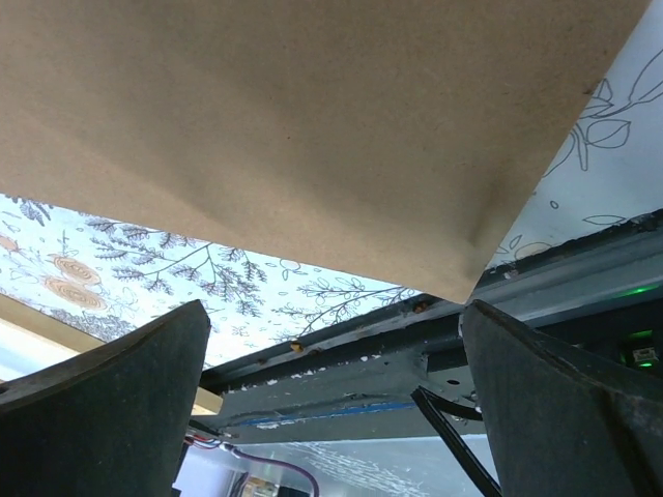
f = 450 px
| camera-to-surface at column 272, row 413 distance (inches) | 16 |
| the surface at column 283, row 396 depth estimate (inches) | 14 |
| more remote of the surface at column 132, row 194 and the surface at column 444, row 407 | surface at column 444, row 407 |
| camera-to-surface at column 7, row 290 distance (inches) | 12 |
| the surface at column 377, row 26 depth (from camera) (inches) | 4 |
| depth of the surface at column 313, row 275 (inches) | 7 |
